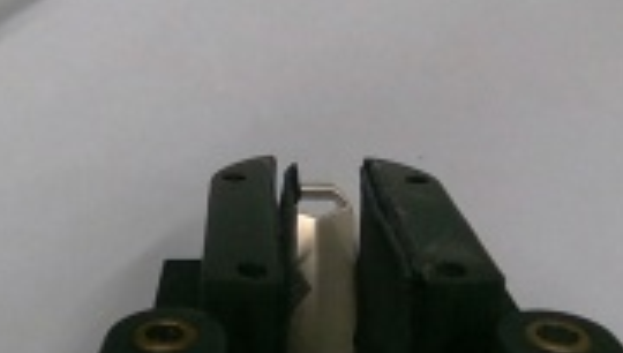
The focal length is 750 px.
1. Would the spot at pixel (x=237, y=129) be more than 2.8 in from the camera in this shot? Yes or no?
Yes.
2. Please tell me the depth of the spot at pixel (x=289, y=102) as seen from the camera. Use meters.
0.140 m.
